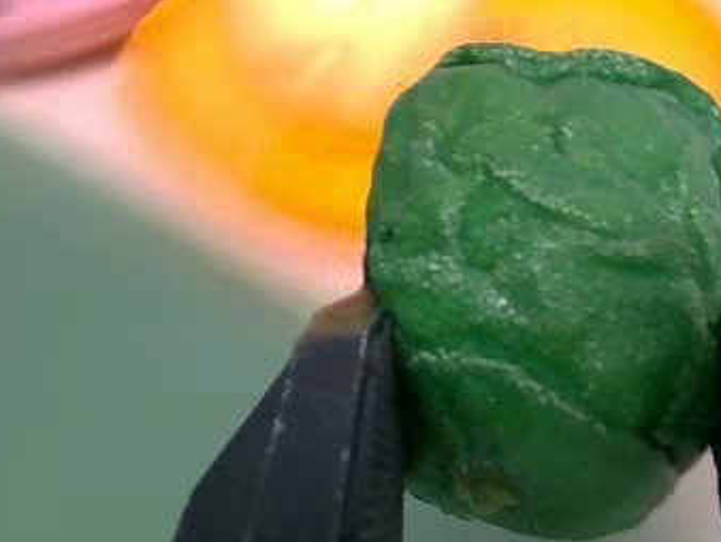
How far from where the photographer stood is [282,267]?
22.1 cm

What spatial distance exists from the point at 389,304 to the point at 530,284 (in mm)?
14

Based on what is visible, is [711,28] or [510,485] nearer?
[510,485]

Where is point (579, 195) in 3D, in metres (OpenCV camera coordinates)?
(0.021, -0.007, 0.078)

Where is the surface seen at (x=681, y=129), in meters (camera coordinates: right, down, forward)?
(0.034, -0.015, 0.085)

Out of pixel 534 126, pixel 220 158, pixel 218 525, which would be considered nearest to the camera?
pixel 218 525

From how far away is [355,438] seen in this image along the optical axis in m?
0.066

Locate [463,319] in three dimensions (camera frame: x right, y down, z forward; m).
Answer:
(0.010, 0.004, 0.077)

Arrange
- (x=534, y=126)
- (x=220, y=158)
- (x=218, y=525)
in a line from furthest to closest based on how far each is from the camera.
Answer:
(x=220, y=158), (x=534, y=126), (x=218, y=525)

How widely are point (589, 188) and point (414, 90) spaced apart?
25 mm

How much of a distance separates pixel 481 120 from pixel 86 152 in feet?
0.670

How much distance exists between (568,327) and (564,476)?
1.4cm

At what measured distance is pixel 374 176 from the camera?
0.092m

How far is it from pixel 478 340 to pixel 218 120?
20.4 centimetres

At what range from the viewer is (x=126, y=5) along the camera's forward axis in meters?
0.301

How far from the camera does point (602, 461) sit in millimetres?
75

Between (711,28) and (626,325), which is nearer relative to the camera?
(626,325)

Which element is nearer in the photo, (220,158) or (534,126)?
(534,126)

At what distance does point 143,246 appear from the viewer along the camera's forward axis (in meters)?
0.231

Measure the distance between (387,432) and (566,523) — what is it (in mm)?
20

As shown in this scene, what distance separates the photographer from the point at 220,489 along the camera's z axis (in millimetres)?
66

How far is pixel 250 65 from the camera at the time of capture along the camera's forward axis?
9.35 inches

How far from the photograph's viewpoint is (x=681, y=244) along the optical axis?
0.254 feet
